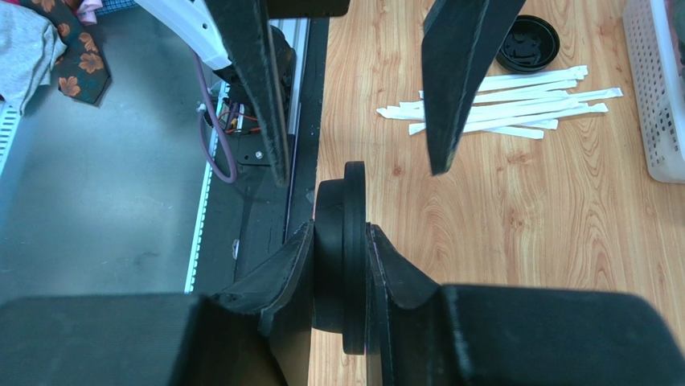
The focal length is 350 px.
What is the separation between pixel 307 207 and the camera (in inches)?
19.43

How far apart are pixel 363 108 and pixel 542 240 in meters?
0.307

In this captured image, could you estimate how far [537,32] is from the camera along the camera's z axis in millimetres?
510

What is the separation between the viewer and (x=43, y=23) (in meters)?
0.564

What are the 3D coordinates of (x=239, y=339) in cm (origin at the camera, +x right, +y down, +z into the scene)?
(-1.4, 2.1, 4.8)

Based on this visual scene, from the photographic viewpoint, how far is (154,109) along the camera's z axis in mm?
552

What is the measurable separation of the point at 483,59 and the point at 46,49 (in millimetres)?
722

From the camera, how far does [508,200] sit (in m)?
0.469

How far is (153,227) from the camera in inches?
19.60

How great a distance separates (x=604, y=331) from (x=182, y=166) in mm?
556

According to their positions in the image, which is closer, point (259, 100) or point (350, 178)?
point (259, 100)

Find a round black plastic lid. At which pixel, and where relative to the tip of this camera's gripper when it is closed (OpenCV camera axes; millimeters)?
[348, 266], offset (4, 11, -20)

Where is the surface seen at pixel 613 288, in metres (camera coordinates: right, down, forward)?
(0.343, 0.122, 0.429)

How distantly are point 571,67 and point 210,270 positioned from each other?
60.3cm

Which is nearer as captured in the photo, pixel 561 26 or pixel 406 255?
pixel 406 255

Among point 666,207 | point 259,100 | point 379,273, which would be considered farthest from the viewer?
point 666,207

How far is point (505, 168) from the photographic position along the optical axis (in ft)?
1.581

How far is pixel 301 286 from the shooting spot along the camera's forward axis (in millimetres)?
101

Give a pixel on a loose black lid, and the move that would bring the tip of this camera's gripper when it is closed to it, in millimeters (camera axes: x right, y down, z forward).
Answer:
(527, 42), offset (286, -241, 369)
